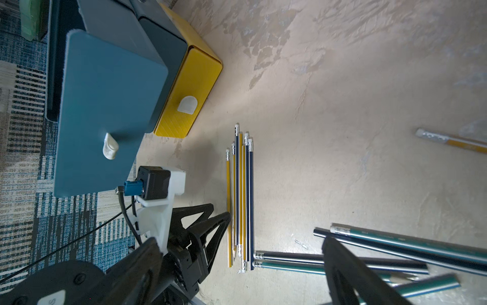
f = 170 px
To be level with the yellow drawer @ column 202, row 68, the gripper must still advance 27.4 centimetres.
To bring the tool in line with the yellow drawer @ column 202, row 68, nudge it left.
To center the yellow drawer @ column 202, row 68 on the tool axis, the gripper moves 7.2 centimetres left and 7.4 centimetres up.
